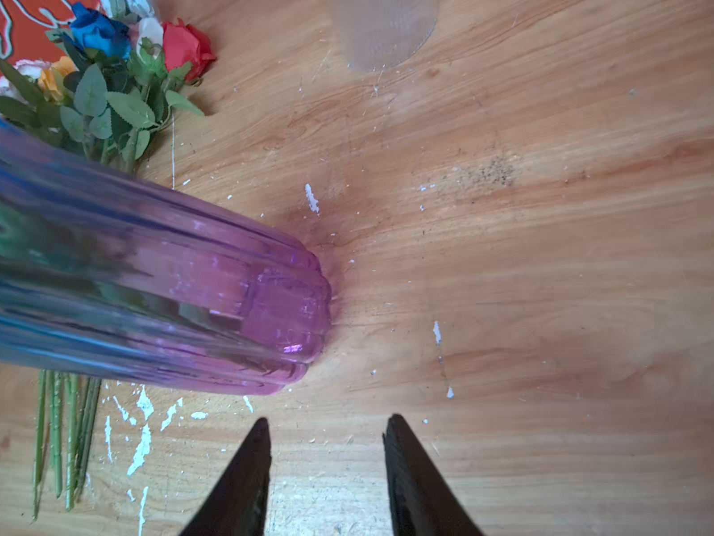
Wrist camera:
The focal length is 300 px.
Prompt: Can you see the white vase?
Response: no

